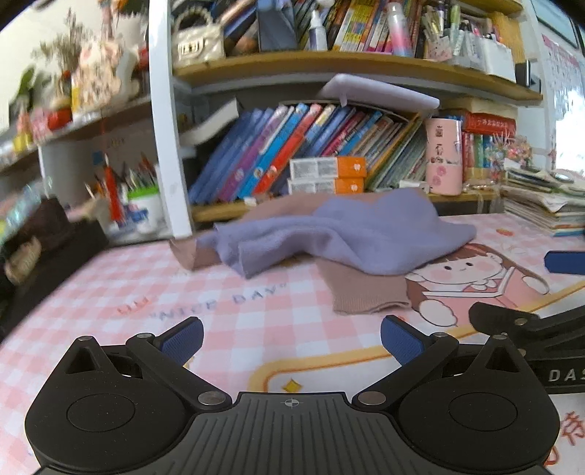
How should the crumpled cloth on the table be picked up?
Pinch a raised fold and lift gently

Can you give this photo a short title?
Crumpled Cloth on a Cluttered Desk

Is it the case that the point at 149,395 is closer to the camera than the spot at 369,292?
yes

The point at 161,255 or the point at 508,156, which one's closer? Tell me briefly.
The point at 161,255, it seems.

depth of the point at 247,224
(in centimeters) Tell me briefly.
Maybe 34.5 cm.

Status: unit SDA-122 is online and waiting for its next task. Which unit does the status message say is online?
SDA-122

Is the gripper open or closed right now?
Open

